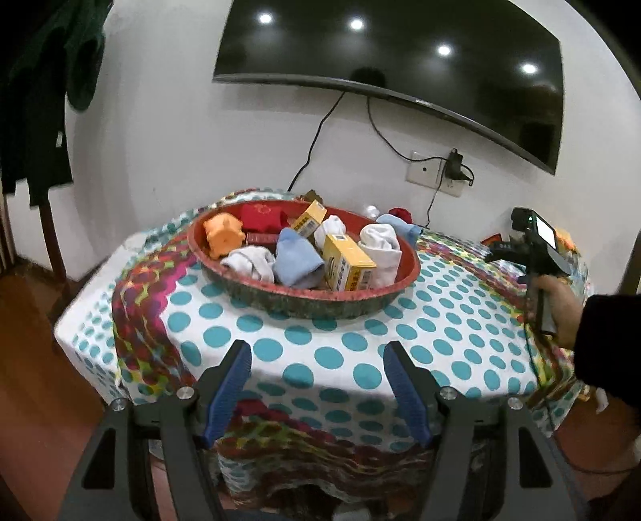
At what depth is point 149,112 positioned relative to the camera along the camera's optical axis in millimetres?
499

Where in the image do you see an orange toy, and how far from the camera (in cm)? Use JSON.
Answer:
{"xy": [222, 237], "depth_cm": 29.1}

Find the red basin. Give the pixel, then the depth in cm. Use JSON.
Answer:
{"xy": [304, 302], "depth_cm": 22.0}

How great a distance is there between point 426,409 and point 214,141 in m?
0.715

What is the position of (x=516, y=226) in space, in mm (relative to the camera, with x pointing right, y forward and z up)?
(613, 560, 156)

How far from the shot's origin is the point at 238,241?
302 mm

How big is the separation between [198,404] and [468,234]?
0.772 metres

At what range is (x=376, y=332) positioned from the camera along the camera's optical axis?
0.770 feet

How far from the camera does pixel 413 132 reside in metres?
0.514

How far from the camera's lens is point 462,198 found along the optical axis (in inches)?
22.98

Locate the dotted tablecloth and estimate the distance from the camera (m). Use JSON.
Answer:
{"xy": [353, 353], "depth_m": 0.207}

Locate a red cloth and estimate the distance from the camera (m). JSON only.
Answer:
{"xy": [263, 216], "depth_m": 0.358}

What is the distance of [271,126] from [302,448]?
0.677 m

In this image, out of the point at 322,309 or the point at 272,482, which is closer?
the point at 322,309

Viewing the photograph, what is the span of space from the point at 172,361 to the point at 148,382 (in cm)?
8.1

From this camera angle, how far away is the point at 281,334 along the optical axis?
214 mm

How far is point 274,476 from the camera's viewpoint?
0.345 m

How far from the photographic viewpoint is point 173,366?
0.762ft

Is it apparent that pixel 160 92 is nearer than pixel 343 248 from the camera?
No

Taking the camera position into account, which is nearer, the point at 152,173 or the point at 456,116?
the point at 456,116

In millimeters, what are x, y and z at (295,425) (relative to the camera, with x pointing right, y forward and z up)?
(-22, 235, -162)
